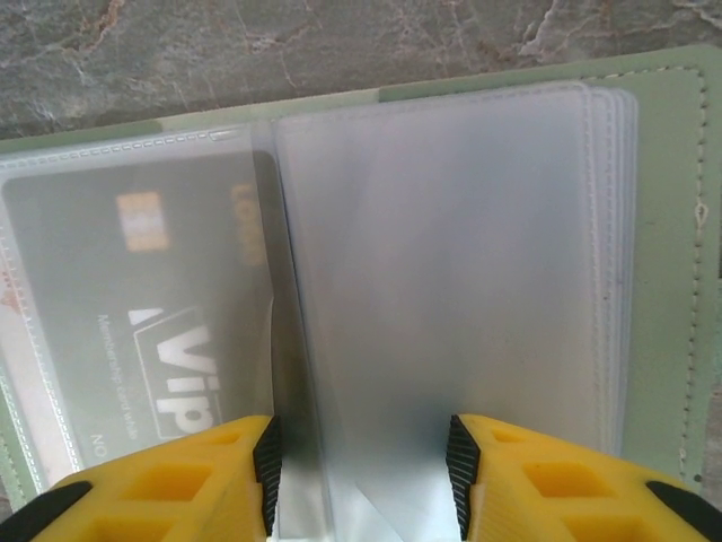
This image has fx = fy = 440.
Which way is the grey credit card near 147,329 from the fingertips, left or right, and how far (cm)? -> 4.8 left
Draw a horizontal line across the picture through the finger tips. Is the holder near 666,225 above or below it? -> above
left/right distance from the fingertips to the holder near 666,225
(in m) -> 0.057 right
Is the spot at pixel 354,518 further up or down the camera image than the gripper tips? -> down
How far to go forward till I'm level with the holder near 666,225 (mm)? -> 10
